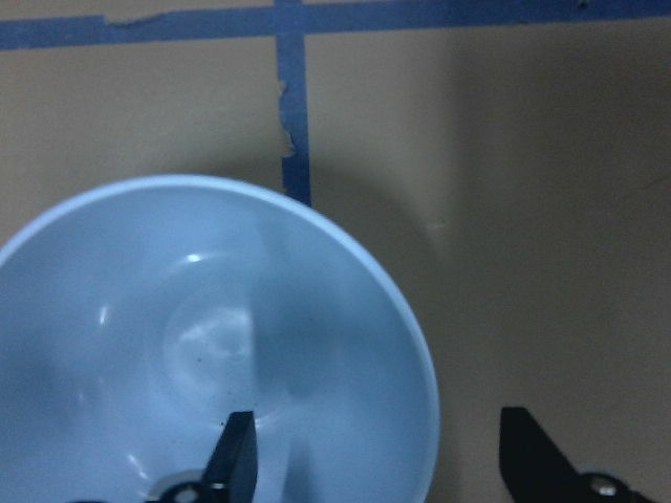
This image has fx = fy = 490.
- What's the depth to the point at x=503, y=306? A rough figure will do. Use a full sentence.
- The point at x=503, y=306 has a depth from the camera of 19 centimetres.
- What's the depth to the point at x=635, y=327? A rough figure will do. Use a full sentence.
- The point at x=635, y=327 has a depth from the camera of 19 centimetres.
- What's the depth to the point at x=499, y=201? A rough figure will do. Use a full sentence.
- The point at x=499, y=201 has a depth from the camera of 18 centimetres.
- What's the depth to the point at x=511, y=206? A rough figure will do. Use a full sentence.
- The point at x=511, y=206 has a depth from the camera of 18 centimetres.
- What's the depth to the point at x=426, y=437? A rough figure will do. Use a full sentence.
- The point at x=426, y=437 has a depth from the camera of 14 centimetres.
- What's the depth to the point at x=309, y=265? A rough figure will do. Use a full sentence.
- The point at x=309, y=265 has a depth from the camera of 17 centimetres.
